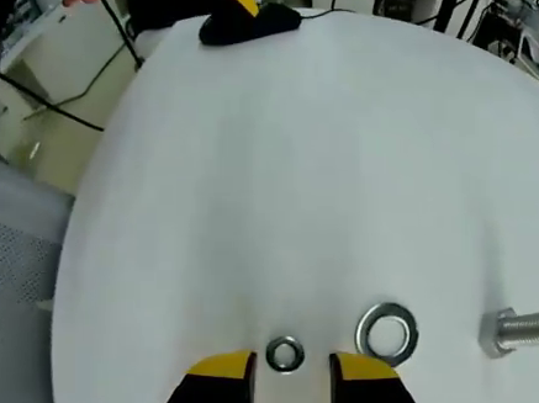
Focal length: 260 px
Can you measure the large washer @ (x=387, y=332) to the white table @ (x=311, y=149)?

11.7 cm.

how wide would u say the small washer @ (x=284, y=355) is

1.9 cm.

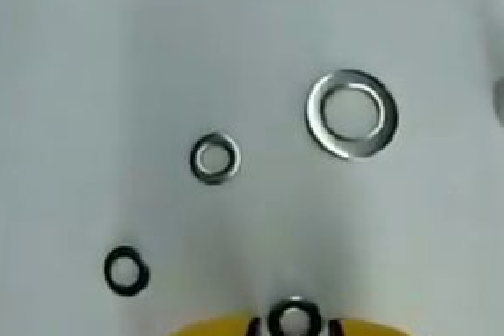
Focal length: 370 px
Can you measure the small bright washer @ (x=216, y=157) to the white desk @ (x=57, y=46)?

10.1 cm.

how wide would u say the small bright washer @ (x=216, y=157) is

1.9 cm.

